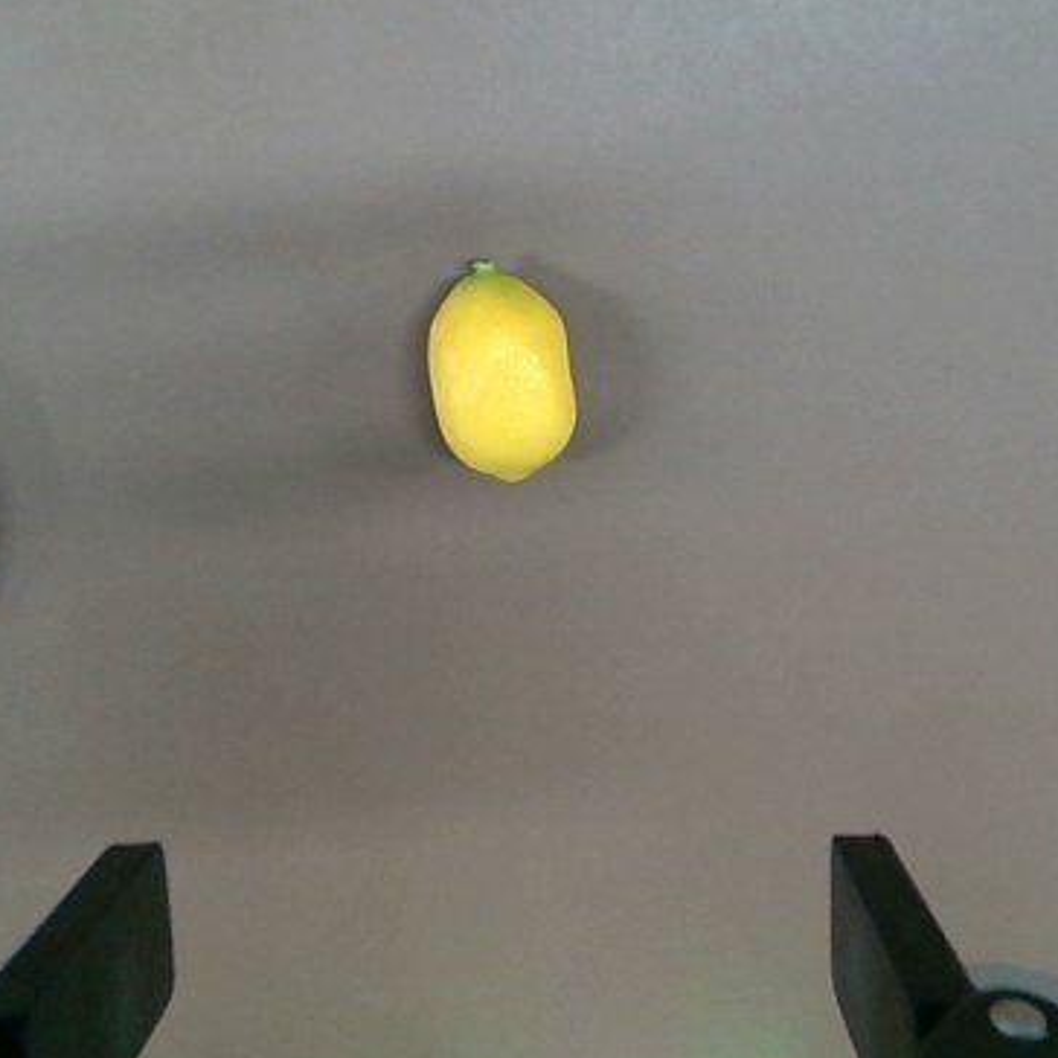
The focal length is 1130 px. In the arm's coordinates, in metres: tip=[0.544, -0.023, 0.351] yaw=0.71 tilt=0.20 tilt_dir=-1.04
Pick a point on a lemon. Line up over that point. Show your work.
Lemon: pixel (501, 382)
Spot straight below the gripper: (569, 348)
Error right in the picture: about -0.028 m
Error up in the picture: about -0.009 m
Picture right, in the arm's axes = (cos(yaw), sin(yaw)) = (cos(0.71), sin(0.71)) = (0.758, 0.652)
Picture up, in the arm's axes = (-sin(yaw), cos(yaw)) = (-0.652, 0.758)
Move = error right * picture right + error up * picture up = -0.028 * (0.758, 0.652) + (-0.009) * (-0.652, 0.758) = (-0.015, -0.025) m
New position = tip + move = (0.544, -0.023) + (-0.015, -0.025) = (0.529, -0.048) m
Distance to move = sqrt((-0.015)^2 + (-0.025)^2) = 0.029 m
Lined up to begin with (within 0.02 m)? 0.029 >= 0.02, so no
